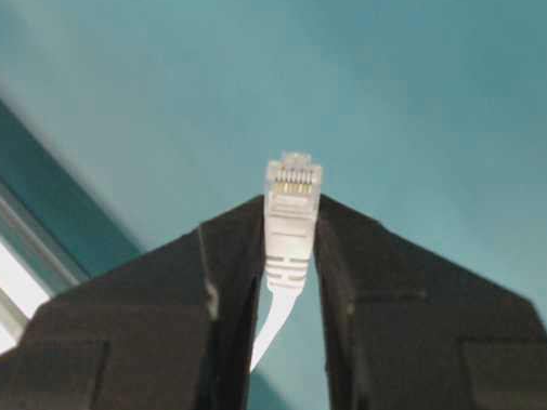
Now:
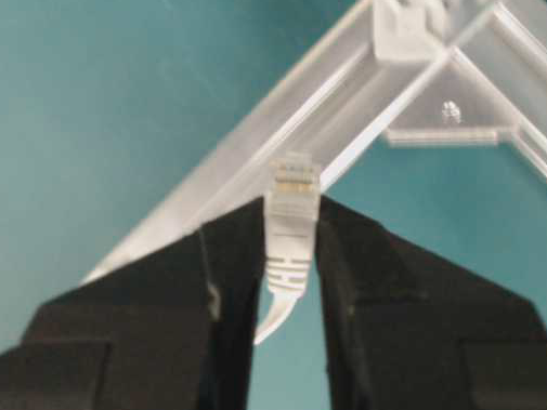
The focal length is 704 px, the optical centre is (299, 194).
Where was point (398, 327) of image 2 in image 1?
on the gripper
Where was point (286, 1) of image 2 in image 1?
out of view
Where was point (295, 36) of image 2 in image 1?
out of view
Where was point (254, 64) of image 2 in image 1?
out of view
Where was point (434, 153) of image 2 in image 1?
out of view
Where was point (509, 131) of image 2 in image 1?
out of view
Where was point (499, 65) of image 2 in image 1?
out of view
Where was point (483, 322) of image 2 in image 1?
on the gripper
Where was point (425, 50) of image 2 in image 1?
out of view
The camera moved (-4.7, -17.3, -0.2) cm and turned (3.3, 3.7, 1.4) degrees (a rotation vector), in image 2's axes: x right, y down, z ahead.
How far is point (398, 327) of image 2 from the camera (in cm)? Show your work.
In image 1: it moves with the camera, so can't triangulate
Depth ~ 8.3 cm
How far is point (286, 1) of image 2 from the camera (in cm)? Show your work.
In image 1: out of view, so can't triangulate
Depth ~ 24.1 cm
